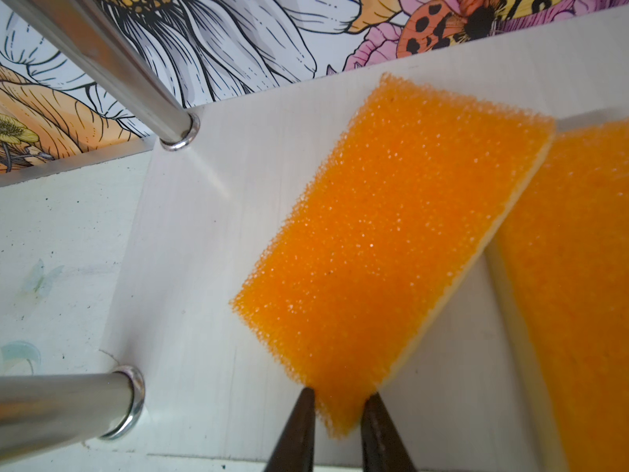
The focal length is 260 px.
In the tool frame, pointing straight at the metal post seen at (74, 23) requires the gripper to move up.
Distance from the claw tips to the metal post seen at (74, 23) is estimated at 0.194 metres.
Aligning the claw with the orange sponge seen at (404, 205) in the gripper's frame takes 0.024 metres right and 0.056 metres up.
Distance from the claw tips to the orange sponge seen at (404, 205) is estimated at 0.069 metres.
